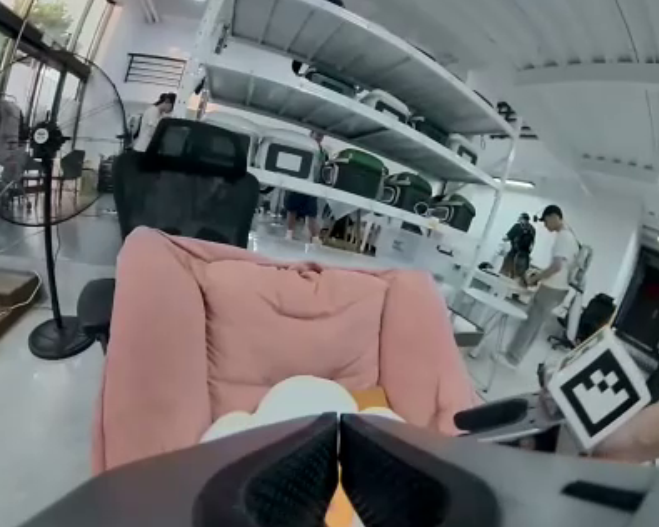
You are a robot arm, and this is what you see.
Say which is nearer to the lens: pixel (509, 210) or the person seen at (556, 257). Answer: The person seen at (556, 257).
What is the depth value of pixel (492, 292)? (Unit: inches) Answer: Around 82.3 inches.
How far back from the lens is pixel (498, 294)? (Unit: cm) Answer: Around 204.0 centimeters.
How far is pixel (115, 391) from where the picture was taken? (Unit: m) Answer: Around 0.218 meters.
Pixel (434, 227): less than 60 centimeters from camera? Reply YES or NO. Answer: NO.
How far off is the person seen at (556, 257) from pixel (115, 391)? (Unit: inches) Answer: Around 110.2 inches.
